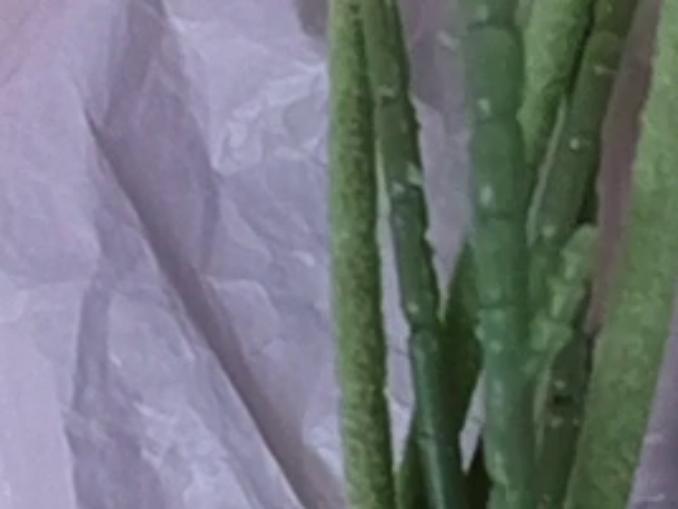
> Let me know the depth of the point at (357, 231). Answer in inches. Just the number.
3.9
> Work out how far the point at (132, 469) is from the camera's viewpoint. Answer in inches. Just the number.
5.0
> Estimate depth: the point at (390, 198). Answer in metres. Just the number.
0.099
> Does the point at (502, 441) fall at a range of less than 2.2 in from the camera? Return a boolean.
False
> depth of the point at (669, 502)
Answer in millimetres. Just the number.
89
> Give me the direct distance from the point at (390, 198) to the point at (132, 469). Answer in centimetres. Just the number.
6.2
